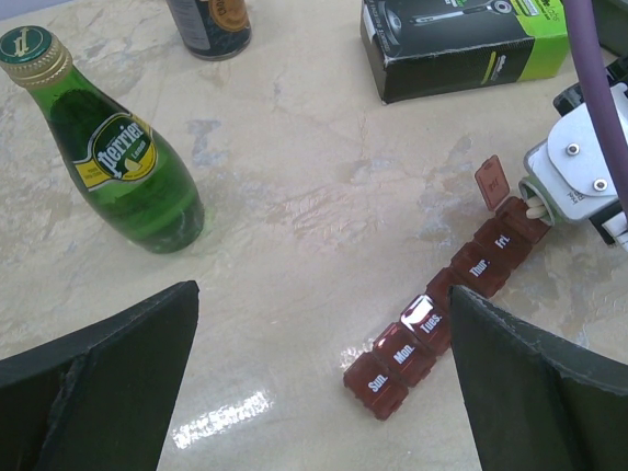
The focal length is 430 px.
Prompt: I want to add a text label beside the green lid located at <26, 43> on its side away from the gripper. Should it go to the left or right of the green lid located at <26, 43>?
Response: left

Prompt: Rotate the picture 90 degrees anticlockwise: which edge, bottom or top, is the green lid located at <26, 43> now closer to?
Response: bottom

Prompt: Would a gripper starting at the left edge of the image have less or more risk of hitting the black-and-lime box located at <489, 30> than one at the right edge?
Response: less

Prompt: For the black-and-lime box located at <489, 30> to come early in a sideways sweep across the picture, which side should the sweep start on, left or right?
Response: right

